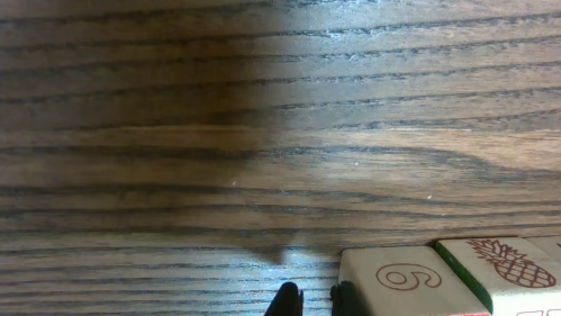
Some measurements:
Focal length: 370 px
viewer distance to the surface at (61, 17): 82 mm
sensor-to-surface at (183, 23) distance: 85 mm
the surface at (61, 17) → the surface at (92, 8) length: 7 mm
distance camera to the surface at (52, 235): 97 mm
